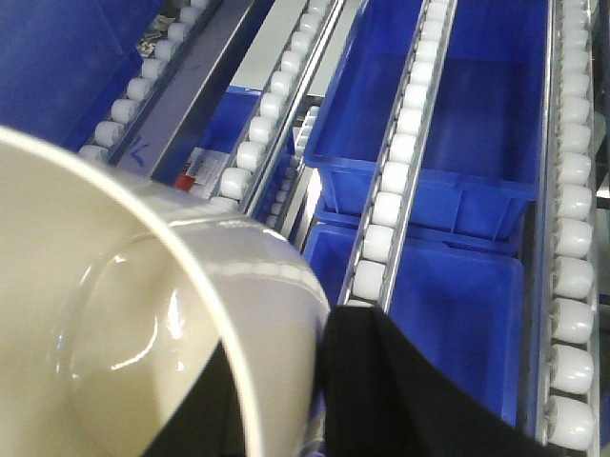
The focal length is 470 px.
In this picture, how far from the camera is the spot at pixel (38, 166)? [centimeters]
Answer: Around 11.1 centimeters
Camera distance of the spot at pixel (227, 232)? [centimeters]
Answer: Around 9.7 centimeters
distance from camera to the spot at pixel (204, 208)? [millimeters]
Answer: Around 106 millimeters
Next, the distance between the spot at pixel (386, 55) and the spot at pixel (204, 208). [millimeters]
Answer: Around 1021 millimeters
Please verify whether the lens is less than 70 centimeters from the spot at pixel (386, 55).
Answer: Nope
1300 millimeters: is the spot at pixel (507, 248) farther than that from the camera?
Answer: Nope
